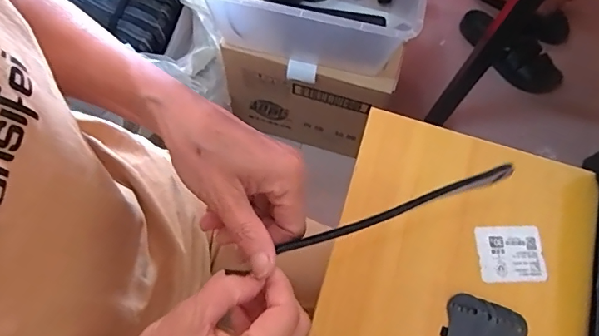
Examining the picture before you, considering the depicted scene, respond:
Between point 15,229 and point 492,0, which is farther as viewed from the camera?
point 492,0

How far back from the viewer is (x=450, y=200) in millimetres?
427

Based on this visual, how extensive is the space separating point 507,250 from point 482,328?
0.073 metres

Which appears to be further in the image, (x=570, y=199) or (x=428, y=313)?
(x=570, y=199)

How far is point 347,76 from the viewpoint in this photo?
718mm

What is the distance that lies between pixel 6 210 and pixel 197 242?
0.245 metres

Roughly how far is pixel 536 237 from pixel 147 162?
0.366 metres

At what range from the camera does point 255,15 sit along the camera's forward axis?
0.670 meters

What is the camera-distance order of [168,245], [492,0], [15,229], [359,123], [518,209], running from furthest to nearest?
[492,0]
[359,123]
[518,209]
[168,245]
[15,229]

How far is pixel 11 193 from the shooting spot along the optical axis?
9.06 inches

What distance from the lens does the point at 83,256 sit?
28.2 centimetres

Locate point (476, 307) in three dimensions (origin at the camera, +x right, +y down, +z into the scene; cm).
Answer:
(15.0, 11.8, 39.3)

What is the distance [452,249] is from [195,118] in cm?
26.5

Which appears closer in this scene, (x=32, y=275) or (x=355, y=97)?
(x=32, y=275)

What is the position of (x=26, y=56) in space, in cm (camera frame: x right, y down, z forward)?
(-15.1, -6.2, 25.6)

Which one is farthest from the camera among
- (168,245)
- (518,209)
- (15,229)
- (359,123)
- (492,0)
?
(492,0)

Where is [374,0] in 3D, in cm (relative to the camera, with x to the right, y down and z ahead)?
(12.3, -27.5, 75.9)

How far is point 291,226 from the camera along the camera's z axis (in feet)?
0.921

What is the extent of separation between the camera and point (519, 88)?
1067 millimetres

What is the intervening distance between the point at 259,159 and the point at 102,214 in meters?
0.114

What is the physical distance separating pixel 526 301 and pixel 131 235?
0.329 metres

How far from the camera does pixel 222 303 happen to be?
24.6cm

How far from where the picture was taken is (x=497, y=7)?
3.698 feet
